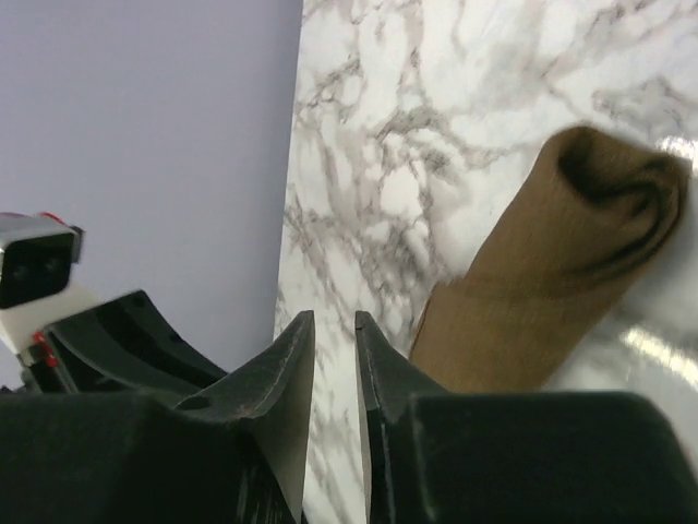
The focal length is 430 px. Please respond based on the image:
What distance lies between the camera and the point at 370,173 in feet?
1.198

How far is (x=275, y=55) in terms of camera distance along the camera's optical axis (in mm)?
523

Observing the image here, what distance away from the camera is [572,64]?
0.640ft

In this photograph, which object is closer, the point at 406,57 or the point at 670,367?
the point at 670,367

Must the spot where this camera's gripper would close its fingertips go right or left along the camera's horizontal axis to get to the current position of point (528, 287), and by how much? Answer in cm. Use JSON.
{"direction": "right", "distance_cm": 7.5}

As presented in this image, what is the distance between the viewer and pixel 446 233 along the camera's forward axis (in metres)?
0.280

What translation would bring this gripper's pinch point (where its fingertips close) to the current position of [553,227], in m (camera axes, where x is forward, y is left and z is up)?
(0.003, -0.078, 0.033)

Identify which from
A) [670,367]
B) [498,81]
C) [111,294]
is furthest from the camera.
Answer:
[111,294]

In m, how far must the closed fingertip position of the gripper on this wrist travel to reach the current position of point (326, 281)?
0.312

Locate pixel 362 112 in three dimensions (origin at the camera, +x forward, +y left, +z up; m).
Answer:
(0.371, -0.009, 0.131)

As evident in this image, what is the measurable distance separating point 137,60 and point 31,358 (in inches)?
15.01

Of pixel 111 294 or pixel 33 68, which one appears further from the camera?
pixel 111 294

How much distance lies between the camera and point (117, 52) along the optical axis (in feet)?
1.511

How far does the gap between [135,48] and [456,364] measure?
0.480 m

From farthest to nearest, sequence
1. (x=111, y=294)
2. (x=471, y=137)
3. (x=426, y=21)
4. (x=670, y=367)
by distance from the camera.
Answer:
(x=111, y=294) → (x=426, y=21) → (x=471, y=137) → (x=670, y=367)

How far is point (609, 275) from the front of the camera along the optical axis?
0.156 meters

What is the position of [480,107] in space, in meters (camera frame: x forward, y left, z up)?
(0.247, -0.075, 0.091)

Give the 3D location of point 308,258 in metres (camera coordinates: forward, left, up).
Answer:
(0.507, 0.052, 0.007)

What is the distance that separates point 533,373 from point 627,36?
149 millimetres

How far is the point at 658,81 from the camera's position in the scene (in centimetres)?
16.3

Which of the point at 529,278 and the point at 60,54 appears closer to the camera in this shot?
the point at 529,278

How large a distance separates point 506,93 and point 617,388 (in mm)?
156

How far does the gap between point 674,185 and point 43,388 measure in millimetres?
298

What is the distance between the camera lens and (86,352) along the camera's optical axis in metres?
0.217

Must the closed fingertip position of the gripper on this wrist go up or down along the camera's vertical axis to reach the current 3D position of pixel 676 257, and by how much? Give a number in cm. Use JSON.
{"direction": "up", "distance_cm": 2.2}

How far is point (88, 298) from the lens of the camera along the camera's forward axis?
0.256m
